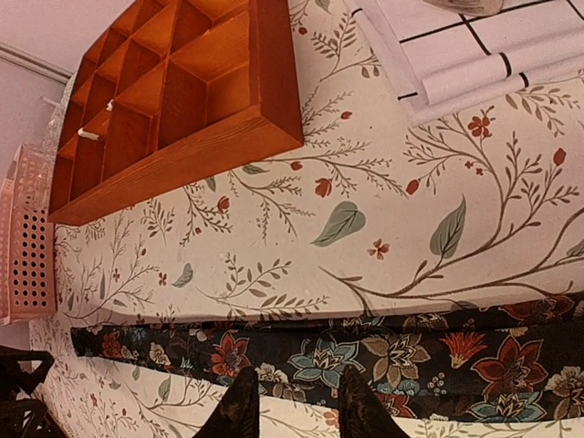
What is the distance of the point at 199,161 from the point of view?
0.201 meters

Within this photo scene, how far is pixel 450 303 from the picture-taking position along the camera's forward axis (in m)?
0.137

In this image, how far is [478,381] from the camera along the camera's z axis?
0.111 m

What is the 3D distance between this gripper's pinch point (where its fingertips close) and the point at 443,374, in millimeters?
77

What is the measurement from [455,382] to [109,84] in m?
0.445

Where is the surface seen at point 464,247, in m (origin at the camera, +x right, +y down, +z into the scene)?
(0.085, 0.015, 0.138)

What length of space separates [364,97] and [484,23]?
95 millimetres

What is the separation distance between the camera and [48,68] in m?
0.525

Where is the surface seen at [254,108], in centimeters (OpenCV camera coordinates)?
(-2.0, -5.6, 15.4)

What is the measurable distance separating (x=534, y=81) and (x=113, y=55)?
15.49 inches

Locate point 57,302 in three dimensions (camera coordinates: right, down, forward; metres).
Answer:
(-0.365, 0.132, 0.372)

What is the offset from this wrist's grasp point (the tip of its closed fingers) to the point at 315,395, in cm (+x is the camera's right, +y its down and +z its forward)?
(1.1, 4.7, 6.1)

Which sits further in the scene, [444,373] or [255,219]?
[255,219]

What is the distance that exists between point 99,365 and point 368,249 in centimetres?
33.1

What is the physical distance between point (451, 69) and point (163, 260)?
24.6 cm

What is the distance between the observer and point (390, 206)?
161 millimetres

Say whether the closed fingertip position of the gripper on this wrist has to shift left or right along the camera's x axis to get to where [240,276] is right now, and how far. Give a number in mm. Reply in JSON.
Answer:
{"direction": "left", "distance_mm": 36}

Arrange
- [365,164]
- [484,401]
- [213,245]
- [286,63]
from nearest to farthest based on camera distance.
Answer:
[484,401], [365,164], [286,63], [213,245]

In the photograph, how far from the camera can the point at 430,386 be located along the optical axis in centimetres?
12.2

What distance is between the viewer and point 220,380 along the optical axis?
0.185m

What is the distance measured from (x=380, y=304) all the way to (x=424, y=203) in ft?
0.189

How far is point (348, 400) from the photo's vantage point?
0.239 feet

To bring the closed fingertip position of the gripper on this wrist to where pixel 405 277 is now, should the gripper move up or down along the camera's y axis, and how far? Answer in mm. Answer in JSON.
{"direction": "up", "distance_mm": 21}

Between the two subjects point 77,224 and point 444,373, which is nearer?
point 444,373

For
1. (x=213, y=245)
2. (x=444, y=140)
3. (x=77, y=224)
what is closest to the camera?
(x=444, y=140)

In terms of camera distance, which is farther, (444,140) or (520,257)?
(444,140)

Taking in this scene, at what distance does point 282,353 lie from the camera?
0.162 m
